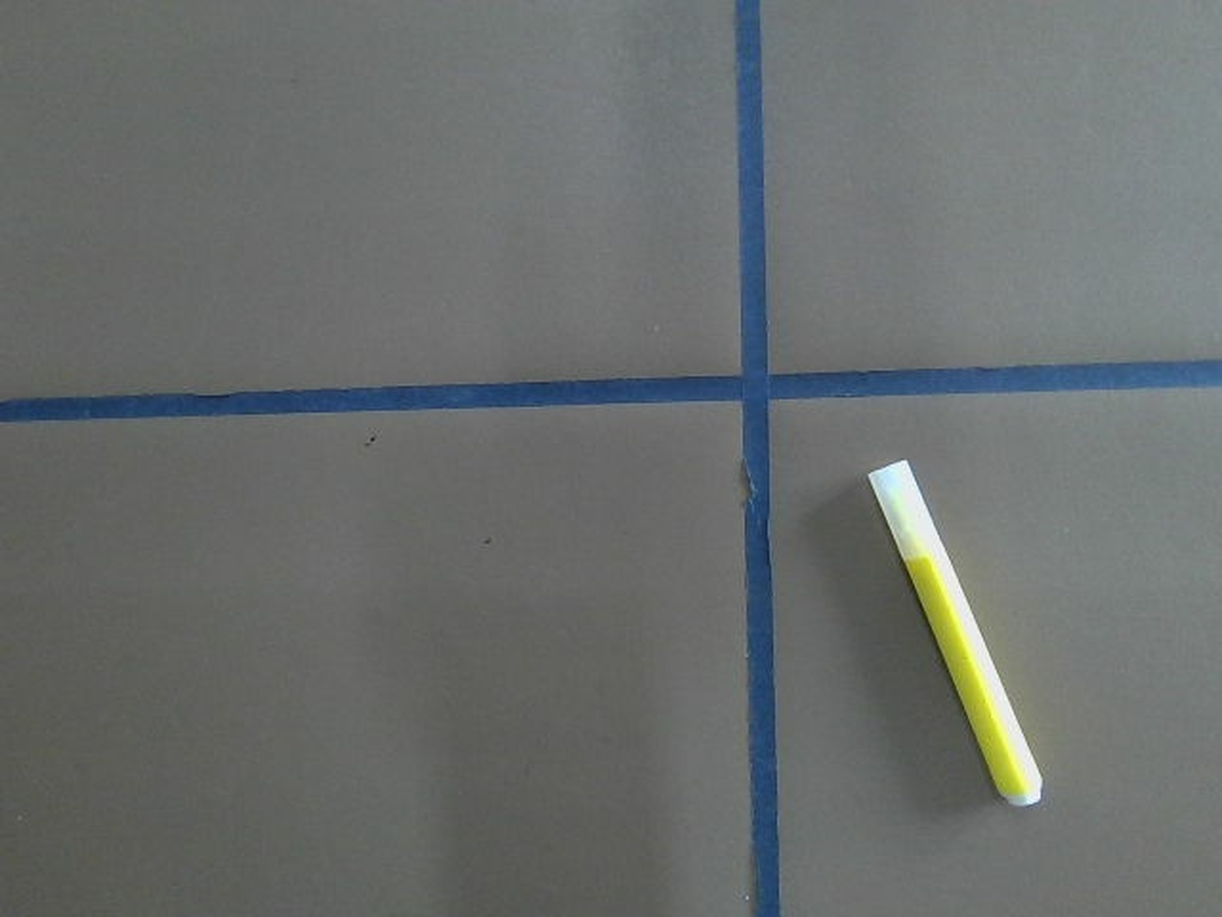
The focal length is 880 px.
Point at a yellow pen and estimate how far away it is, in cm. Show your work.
Pixel: (974, 673)
Opposite edges: (886, 466), (1028, 804)
Span in pixels = √((1028 − 886)² + (804 − 466)²) = 367 px
Actual span ≈ 13.3 cm
Distance from the camera = focal length × actual span ÷ span in pixels = 880 × 13.3 ÷ 367 = 31.9 cm
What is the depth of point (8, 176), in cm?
39.3
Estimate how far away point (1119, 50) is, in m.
0.34
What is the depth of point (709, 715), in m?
0.35
